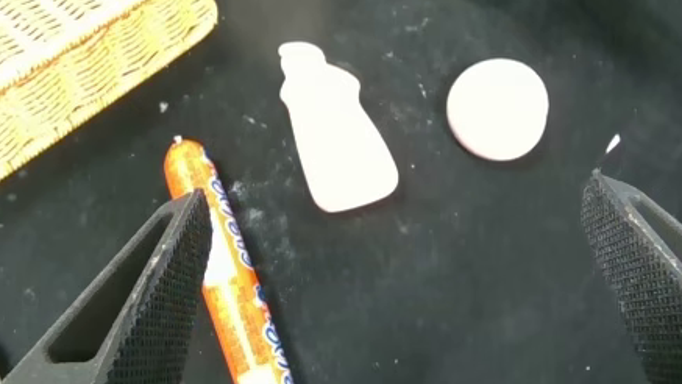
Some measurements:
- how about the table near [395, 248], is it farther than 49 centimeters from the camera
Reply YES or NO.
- NO.
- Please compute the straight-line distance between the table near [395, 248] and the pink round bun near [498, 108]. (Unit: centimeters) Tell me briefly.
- ~11.5 centimeters
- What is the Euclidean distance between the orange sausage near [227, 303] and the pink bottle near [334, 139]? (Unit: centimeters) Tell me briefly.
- Close to 11.6 centimeters.
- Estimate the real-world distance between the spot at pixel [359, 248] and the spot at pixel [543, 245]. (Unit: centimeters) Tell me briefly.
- Estimated: 12.3 centimeters.
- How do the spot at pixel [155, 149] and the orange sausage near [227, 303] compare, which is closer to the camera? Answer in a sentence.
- The orange sausage near [227, 303] is nearer the lens.
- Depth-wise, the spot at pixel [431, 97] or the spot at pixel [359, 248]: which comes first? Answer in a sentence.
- The spot at pixel [359, 248] is closest.
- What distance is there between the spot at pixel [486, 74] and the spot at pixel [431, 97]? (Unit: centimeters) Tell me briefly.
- ~4.3 centimeters
